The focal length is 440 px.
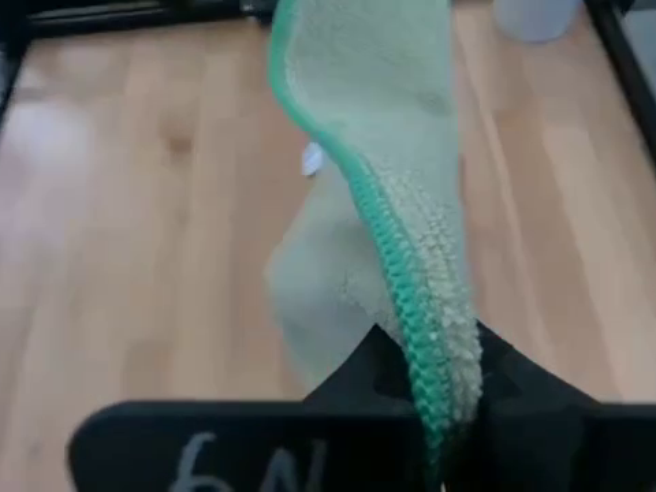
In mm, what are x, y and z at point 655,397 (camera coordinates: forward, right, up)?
(336, 269, -125)

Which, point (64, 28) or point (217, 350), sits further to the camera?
point (64, 28)

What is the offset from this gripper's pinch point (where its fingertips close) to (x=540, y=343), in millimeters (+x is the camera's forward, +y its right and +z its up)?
(261, 163, -66)

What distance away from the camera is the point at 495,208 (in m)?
0.43

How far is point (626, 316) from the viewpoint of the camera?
0.37 meters

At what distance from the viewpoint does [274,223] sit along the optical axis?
45.5 cm

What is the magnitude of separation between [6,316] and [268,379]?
266 mm

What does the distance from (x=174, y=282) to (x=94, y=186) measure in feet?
0.52

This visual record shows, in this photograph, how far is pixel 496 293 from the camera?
15.45 inches

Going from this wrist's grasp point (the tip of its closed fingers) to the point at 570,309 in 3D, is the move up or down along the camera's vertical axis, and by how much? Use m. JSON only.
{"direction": "down", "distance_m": 0.038}

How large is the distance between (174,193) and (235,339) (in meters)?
0.18

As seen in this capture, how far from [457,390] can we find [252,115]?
0.50m

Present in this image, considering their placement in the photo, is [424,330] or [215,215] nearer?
[424,330]

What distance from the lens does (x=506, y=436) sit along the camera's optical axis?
1.97 inches

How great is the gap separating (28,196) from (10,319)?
141 mm

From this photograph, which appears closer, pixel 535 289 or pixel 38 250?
pixel 535 289

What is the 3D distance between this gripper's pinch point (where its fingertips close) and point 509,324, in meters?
0.31

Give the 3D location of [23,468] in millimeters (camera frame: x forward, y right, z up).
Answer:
(388, -248, -183)

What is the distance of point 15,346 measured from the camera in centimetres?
43.7

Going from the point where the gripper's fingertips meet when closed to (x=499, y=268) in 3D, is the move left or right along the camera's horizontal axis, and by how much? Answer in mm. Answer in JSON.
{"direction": "right", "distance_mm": 139}

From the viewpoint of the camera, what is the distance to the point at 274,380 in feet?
1.27

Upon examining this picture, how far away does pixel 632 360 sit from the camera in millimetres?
351

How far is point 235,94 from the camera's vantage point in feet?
1.76

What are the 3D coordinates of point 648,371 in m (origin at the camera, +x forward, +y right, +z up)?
(0.345, 0.270, -0.106)

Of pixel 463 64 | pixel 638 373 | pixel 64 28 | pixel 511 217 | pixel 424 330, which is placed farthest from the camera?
pixel 64 28

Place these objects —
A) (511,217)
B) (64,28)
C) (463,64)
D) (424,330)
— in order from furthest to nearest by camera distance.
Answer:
(64,28) → (463,64) → (511,217) → (424,330)

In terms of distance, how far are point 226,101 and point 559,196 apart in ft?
1.27
